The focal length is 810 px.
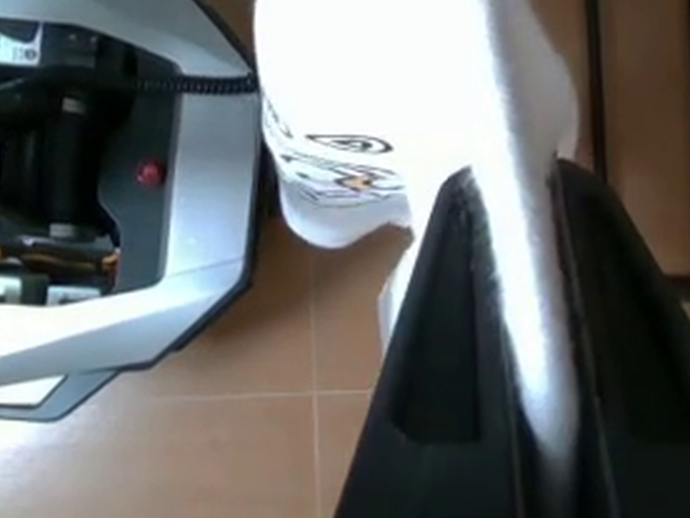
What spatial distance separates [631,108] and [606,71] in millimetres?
68

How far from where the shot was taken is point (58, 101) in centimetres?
104.3

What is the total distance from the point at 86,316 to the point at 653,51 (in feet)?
2.843

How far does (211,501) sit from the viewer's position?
1220 millimetres

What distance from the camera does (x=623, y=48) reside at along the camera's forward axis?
116.6 centimetres

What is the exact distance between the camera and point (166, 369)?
122.5cm

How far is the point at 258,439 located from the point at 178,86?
0.522 meters

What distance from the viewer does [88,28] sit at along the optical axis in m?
1.012

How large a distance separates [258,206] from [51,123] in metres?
0.275

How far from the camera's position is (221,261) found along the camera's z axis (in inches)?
38.81

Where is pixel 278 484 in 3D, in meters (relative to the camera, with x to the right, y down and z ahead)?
(-0.089, 0.325, 1.212)

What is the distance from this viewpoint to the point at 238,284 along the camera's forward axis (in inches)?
38.77

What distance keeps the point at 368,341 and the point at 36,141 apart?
1.685 feet

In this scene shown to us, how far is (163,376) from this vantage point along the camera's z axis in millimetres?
1225

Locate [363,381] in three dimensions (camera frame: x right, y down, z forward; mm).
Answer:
(33, 178, 1203)

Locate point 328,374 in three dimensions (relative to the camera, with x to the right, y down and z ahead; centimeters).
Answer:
(-1.7, 16.7, 120.6)

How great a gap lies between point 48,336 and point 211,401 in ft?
1.005

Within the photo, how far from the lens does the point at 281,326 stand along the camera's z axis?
1212 millimetres
